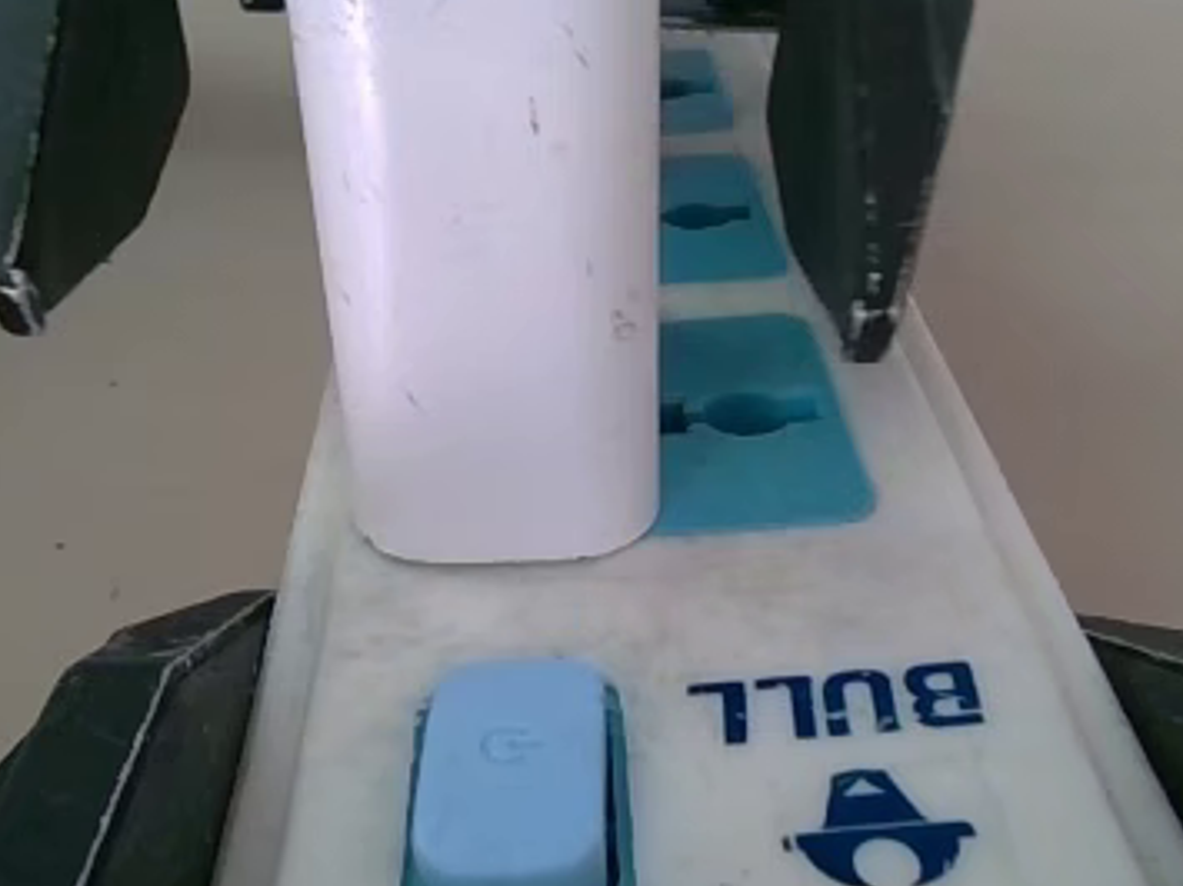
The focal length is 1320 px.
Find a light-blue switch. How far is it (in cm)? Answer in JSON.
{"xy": [511, 807], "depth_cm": 7.3}
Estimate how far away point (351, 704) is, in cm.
8.6
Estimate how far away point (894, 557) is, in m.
0.094
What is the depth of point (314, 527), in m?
0.101
